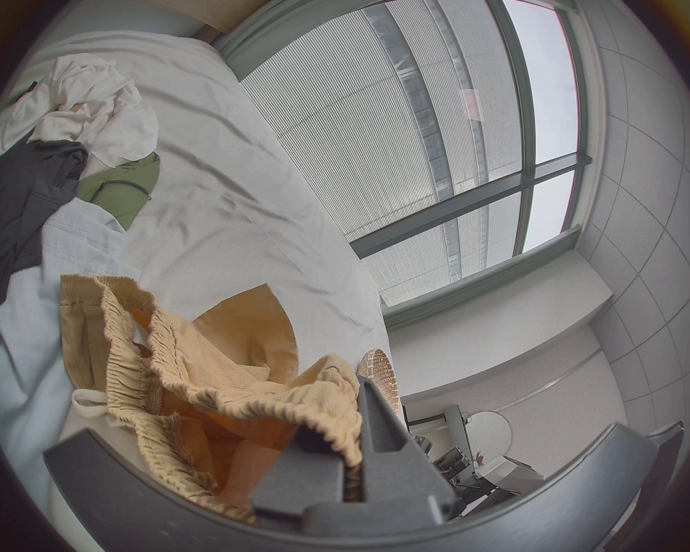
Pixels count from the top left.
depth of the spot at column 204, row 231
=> About 0.295 meters
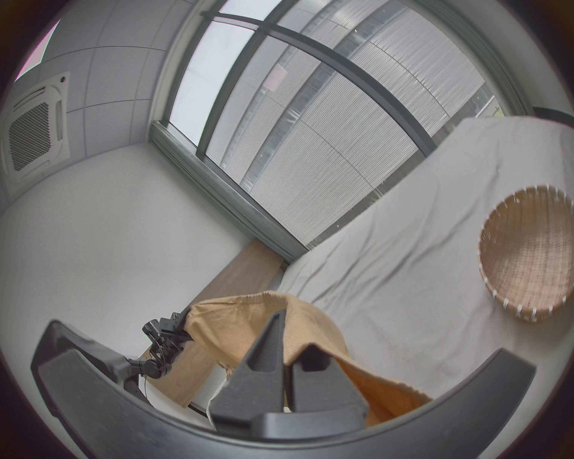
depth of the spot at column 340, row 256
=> About 0.889 meters
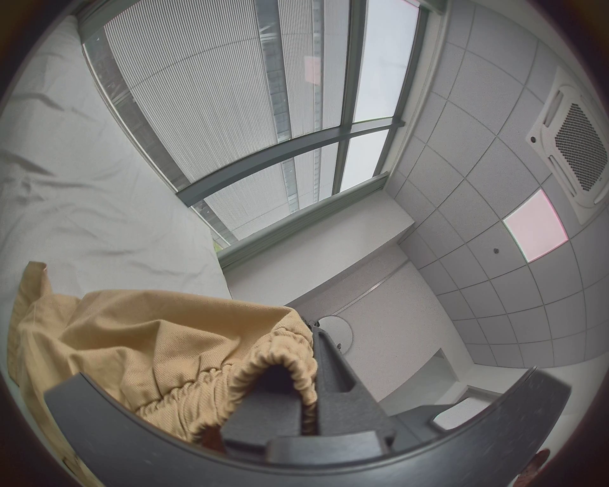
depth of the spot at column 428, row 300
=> About 2.432 meters
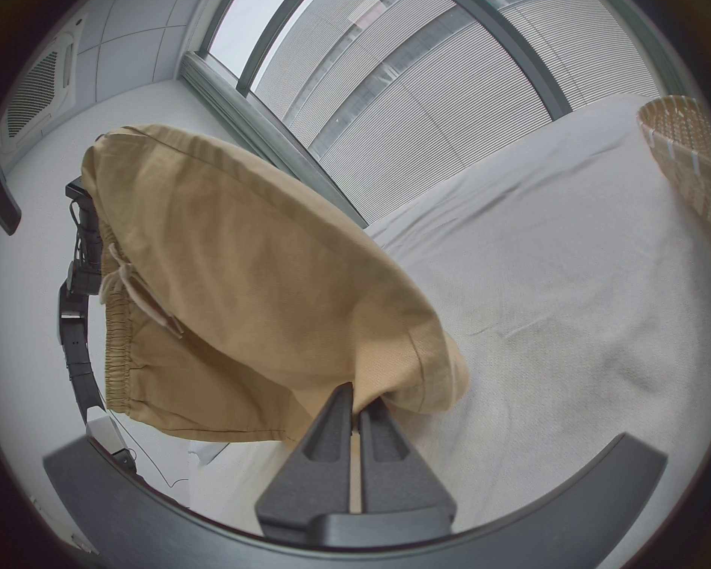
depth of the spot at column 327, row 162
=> About 1.272 meters
